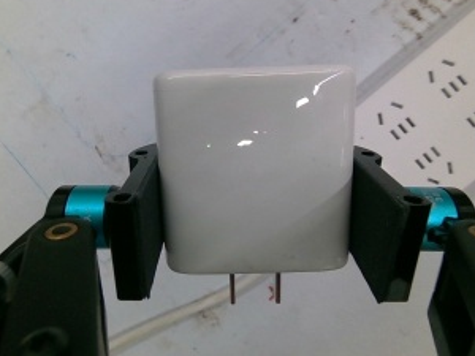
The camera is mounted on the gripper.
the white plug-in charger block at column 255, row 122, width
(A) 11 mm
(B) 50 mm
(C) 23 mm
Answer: B
